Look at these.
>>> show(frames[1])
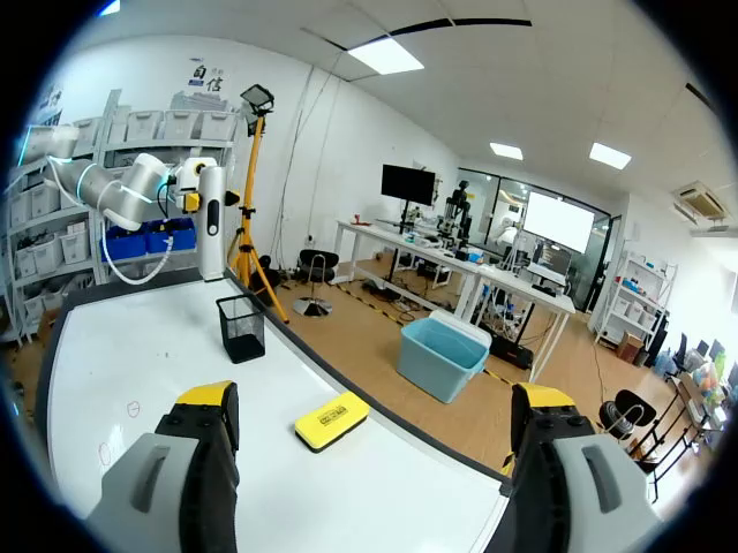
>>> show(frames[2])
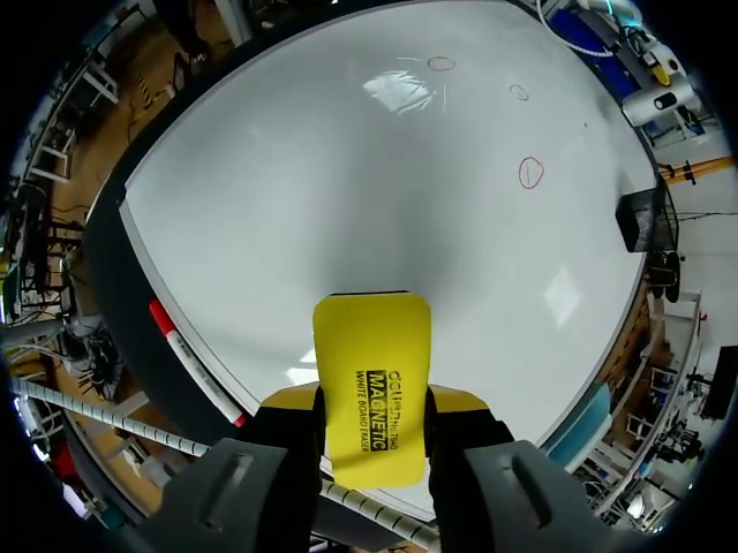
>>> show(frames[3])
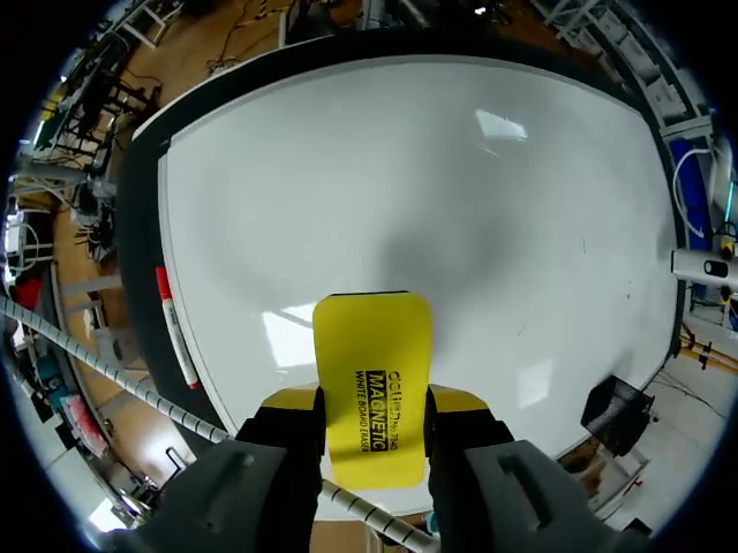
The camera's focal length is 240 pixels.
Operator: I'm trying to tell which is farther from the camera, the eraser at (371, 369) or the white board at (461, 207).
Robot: the white board
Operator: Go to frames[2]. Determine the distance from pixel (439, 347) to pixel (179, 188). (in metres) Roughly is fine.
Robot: 0.3 m
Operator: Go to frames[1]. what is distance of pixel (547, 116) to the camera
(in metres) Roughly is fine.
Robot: 2.0 m
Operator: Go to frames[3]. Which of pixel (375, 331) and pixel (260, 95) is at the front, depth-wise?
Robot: pixel (375, 331)
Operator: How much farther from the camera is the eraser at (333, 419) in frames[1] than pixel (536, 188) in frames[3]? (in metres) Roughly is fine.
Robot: 0.1 m
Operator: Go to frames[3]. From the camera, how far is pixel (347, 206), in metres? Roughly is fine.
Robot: 0.2 m
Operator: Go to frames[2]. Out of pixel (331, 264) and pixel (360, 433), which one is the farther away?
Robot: pixel (331, 264)
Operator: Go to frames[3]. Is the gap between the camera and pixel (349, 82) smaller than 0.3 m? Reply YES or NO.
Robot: YES
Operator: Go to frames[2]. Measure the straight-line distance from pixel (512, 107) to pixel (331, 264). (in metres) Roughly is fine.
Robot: 0.3 m
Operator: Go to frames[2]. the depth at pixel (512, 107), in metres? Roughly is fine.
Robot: 0.2 m
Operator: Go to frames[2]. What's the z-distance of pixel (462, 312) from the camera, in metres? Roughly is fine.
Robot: 0.2 m
